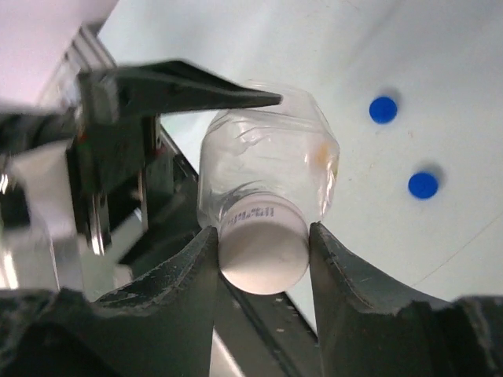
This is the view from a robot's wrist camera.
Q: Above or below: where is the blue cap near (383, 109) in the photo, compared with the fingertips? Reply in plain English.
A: In the photo, the blue cap near (383, 109) is above the fingertips.
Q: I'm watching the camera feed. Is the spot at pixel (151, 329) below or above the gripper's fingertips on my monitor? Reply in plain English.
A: In the photo, the spot at pixel (151, 329) is below the gripper's fingertips.
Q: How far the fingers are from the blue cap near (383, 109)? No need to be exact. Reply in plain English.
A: Distance from the fingertips to the blue cap near (383, 109): 29 cm.
